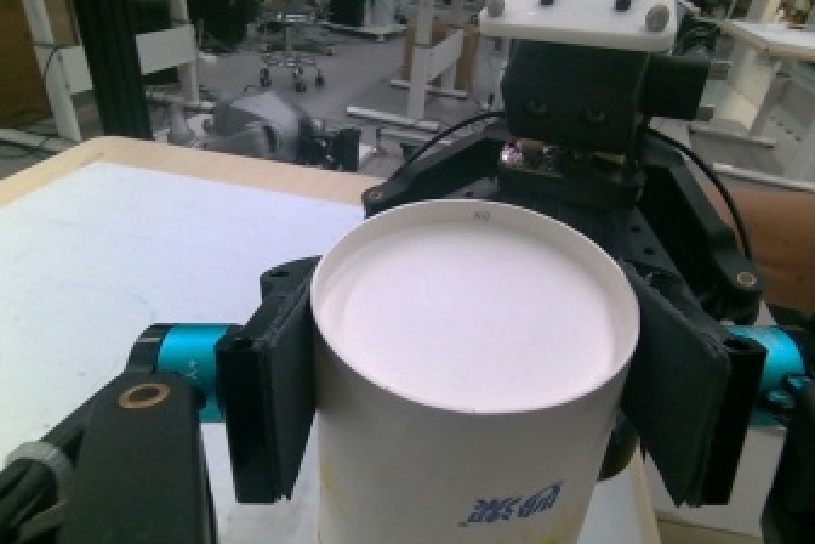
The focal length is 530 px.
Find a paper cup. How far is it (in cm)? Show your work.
Position in the image: (476, 309)
Opposite edges: (318, 392), (619, 392)
Span in pixels = 619 - 318 = 301 px
Actual span ≈ 4.9 cm
Distance from the camera = focal length · actual span / span in pixels = 530 · 4.9 / 301 = 8.6 cm
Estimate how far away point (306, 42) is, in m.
4.044
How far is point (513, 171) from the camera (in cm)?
18.1
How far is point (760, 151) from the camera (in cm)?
324.7
